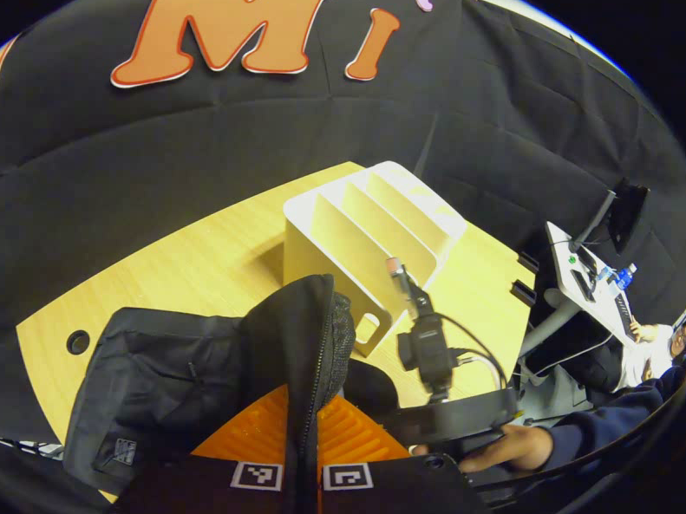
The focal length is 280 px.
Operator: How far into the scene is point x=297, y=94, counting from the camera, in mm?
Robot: 518 mm.
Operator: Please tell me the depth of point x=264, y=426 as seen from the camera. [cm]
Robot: 8.7 cm.
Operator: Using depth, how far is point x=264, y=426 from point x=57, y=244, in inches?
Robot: 21.0 in.
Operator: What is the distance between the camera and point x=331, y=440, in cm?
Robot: 8.2 cm.
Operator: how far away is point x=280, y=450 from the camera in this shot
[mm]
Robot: 72 mm.
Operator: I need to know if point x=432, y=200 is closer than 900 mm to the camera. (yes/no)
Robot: Yes.
